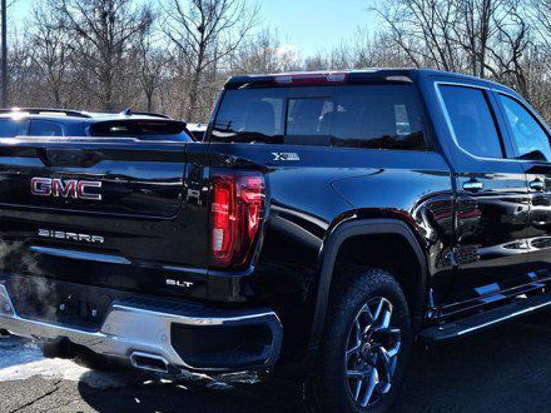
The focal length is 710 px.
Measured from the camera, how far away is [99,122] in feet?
26.8

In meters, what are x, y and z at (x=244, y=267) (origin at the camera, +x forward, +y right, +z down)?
(3.07, -0.13, 0.26)

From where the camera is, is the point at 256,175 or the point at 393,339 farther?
the point at 393,339

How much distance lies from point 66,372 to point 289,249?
7.20 ft

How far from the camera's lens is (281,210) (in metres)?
3.16

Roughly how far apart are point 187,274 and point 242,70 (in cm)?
4092

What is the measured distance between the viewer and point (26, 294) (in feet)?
11.7

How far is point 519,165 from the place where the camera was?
5049mm

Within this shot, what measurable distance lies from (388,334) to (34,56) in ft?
140

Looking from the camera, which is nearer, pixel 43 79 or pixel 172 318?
pixel 172 318

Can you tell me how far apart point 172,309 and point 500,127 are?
3049mm

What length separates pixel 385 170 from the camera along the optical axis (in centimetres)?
382

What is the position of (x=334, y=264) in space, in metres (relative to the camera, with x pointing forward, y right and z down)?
(3.60, 0.30, 0.29)

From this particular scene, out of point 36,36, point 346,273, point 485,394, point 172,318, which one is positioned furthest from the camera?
point 36,36

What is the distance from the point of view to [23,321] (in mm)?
3520

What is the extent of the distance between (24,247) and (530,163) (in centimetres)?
354

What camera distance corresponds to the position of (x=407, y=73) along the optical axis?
14.4 feet

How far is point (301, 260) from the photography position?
3.25m

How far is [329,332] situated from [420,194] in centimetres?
103

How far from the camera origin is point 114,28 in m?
37.4

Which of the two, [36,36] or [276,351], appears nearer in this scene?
[276,351]

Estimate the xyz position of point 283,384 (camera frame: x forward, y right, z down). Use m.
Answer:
(4.53, 0.05, 1.12)

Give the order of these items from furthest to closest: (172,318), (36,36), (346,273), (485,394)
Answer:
(36,36) > (485,394) > (346,273) > (172,318)
